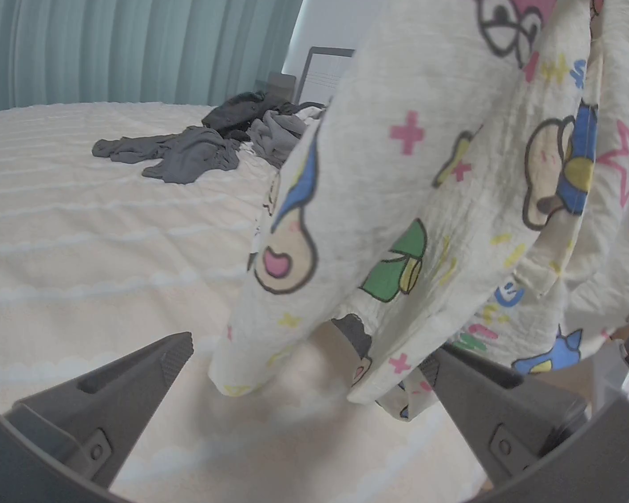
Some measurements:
So how far away from us is point x=181, y=54 in this picture in m? Answer in JSON.
=> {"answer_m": 0.876}
how far point x=200, y=407 from point x=234, y=33
(Unit: m) Answer in JSON.
=> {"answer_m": 1.703}
Pick the farther one: point x=291, y=59 or point x=137, y=147. Answer in JSON.
=> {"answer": "point x=291, y=59"}
I need to know if point x=200, y=407 is closer than 0.32 meters to the camera. Answer in JSON.
=> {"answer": true}
